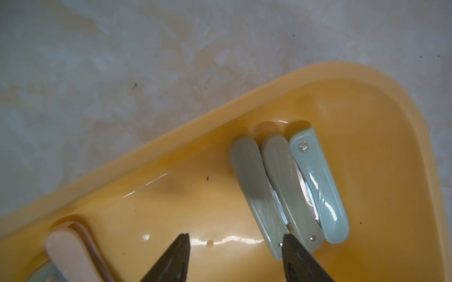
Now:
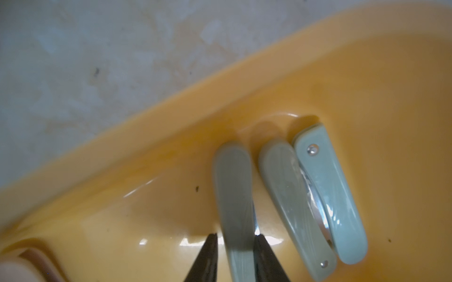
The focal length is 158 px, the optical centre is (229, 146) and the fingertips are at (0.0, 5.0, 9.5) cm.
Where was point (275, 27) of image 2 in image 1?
[271, 55]
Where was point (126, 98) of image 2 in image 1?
[155, 105]
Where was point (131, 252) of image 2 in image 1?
[152, 229]
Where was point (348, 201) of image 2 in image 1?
[332, 190]
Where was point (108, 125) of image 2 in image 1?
[141, 126]
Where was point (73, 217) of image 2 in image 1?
[108, 198]
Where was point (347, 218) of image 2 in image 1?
[331, 205]
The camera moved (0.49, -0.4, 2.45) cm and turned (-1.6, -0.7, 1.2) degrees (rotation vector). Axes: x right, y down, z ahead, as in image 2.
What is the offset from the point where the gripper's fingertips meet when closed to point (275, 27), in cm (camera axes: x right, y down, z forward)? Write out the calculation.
Match in image 1: (271, 55)
Lens distortion: small
Without the rotation = (271, 55) rotated by (1.6, 0.7, -1.2) degrees = (272, 48)
Shift in y = 48 - 27 = 21 px
Pixels from centre = 48 - 146 = -98 px
Depth = (focal length · move down - pixels from centre · move ahead) / shift = (158 · (-0.4) - (-98) · 2.45) / 21 = (-63.2 - (-240.1)) / 21 = 176.9 / 21 = 8.4 cm
Right of the camera ≈ 2.4 cm
Down from the camera ≈ -6.0 cm
Offset = (right, down, depth) - fingertips = (2.4, -6.0, 8.4) - (0.0, 5.0, 9.5) = (2.4, -11.0, -1.1) cm
Between the fingers? no
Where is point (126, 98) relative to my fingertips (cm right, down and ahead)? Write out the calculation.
Match in image 1: (155, 105)
Lens distortion: small
Without the rotation = (155, 105) rotated by (1.6, 0.7, -1.2) degrees = (156, 102)
Shift in x = 156 - 126 = 30 px
Pixels from centre = 156 - 229 = -73 px
Depth = (focal length · move right - pixels from centre · move ahead) / shift = (158 · 0.49 - (-73) · 2.45) / 30 = (77.42 - (-178.85)) / 30 = 256.27 / 30 = 8.5 cm
Right of the camera ≈ -5.6 cm
Down from the camera ≈ -2.4 cm
Offset = (right, down, depth) - fingertips = (-5.6, -2.4, 8.5) - (0.0, 5.0, 9.5) = (-5.6, -7.4, -1.0) cm
Between the fingers? no
